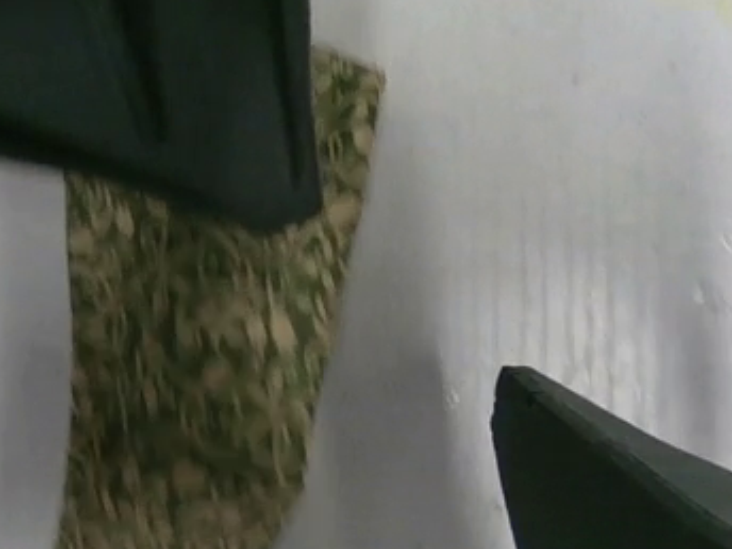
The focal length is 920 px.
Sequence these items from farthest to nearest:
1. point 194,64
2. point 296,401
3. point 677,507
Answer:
point 296,401 > point 194,64 > point 677,507

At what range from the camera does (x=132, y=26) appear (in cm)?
11.4

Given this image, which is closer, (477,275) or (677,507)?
(677,507)

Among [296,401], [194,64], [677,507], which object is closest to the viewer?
[677,507]

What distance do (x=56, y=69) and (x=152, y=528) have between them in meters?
0.095

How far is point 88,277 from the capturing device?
0.175 metres

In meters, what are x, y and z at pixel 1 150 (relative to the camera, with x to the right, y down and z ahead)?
(-0.050, -0.017, 0.120)

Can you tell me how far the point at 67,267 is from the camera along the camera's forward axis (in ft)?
0.595

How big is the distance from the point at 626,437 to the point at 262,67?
2.65 inches

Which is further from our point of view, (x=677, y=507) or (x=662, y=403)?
(x=662, y=403)

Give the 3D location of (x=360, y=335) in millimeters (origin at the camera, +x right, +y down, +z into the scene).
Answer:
(-2, 12, 184)

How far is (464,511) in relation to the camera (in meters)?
0.184

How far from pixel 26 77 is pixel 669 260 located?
0.128 metres

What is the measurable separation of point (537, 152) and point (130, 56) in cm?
9.5

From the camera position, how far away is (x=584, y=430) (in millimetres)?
114

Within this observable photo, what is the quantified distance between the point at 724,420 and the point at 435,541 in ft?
0.199

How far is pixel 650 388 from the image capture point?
0.187m

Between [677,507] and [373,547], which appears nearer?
[677,507]

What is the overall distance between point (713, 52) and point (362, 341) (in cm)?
8.9

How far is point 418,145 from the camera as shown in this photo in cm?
18.6

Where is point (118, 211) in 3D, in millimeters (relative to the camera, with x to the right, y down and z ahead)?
(-48, -12, 173)

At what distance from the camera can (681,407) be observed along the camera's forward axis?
7.35 inches

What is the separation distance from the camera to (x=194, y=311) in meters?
0.169
